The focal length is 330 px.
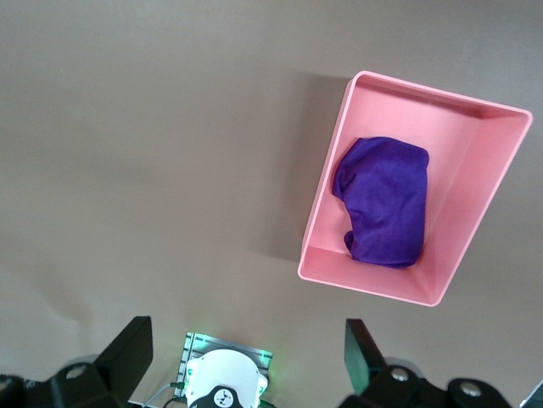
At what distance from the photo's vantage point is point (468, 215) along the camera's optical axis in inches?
19.60

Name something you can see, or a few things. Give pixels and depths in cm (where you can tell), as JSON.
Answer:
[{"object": "bin", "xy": [325, 204]}, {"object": "cloth", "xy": [386, 200], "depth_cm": 54.7}]

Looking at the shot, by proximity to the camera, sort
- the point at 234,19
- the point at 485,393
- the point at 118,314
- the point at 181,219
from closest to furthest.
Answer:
the point at 485,393
the point at 234,19
the point at 181,219
the point at 118,314

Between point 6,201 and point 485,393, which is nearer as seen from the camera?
point 485,393

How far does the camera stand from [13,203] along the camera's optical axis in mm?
626

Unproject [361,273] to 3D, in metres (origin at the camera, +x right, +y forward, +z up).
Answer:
(0.156, 0.578, -0.120)

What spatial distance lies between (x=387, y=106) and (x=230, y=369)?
1.938 feet

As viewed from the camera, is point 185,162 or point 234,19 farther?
point 185,162

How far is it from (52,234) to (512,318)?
0.94m

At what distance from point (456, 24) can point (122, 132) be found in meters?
0.55

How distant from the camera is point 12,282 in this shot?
0.70 m

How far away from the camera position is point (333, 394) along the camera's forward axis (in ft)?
2.52

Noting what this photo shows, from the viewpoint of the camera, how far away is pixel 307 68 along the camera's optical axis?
0.51 m

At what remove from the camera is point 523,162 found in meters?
0.54

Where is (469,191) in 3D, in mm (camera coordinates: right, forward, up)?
(305, 508, 21)

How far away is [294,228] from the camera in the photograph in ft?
2.01

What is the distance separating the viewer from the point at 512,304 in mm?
644

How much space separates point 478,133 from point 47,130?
721mm
